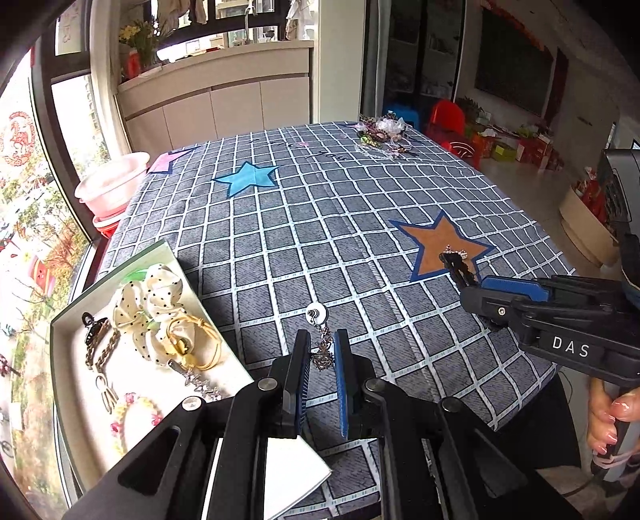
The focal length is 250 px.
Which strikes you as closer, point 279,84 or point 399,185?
point 399,185

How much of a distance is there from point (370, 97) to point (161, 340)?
62.98 inches

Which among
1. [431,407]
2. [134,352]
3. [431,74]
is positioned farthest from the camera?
[431,74]

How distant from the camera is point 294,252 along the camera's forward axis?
0.28 metres

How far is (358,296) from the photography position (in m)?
0.24

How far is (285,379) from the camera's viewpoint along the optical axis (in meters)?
0.08

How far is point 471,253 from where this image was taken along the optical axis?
0.29 m

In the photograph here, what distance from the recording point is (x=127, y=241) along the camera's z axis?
0.972 ft

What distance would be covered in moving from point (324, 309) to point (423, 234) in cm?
23.4

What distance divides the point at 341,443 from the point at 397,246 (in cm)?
22.6

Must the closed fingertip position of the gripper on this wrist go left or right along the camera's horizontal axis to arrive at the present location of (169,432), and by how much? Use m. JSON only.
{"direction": "left", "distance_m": 0.046}

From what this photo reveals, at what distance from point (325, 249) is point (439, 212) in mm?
200

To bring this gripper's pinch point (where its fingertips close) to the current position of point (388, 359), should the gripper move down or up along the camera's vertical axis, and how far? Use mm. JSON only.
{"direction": "down", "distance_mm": 41}

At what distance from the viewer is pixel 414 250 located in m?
0.29

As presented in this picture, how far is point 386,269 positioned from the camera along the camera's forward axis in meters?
0.27

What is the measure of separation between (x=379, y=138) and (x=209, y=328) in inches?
21.79

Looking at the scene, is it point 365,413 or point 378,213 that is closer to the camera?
point 365,413

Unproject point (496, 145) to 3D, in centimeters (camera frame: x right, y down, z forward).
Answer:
(188.5, -139.1, 192.6)

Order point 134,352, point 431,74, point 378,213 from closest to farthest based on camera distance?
point 134,352 → point 378,213 → point 431,74

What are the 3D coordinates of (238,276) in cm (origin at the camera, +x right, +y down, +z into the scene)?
(-9.2, 0.4, 25.8)

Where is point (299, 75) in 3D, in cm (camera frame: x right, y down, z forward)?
(-13.4, -114.9, 109.4)

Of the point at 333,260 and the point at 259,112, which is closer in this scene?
the point at 333,260

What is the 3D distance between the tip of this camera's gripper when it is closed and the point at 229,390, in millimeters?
108

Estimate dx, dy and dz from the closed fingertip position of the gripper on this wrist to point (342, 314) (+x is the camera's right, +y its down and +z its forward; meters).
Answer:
(0.019, 0.004, 0.101)

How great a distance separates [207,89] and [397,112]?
1.21m

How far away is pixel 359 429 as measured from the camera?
2.63 inches

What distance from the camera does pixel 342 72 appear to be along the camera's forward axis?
1043 mm
